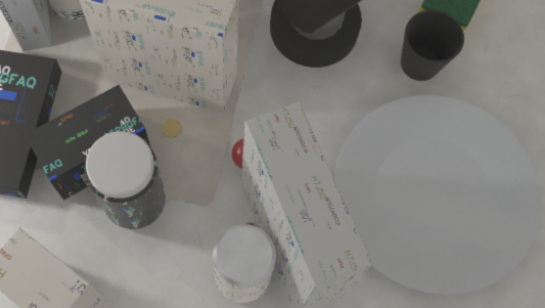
<question>Checking: how far is the spot at pixel (x=124, y=156) from my camera right now?</question>
<answer>0.806 metres</answer>
<question>From where the camera stands, is the cup near (x=430, y=43) or the spot at pixel (x=110, y=183) closer?</question>
<answer>the spot at pixel (x=110, y=183)</answer>
<question>How far apart are the spot at pixel (x=165, y=8) and the cup near (x=430, y=43) in real space, point to point?</question>
<answer>0.388 metres</answer>
<question>Range to the can near (x=243, y=263)?</question>
<answer>0.802 metres</answer>
<question>Say the depth of the spot at pixel (x=296, y=135).</question>
<answer>0.750 metres</answer>
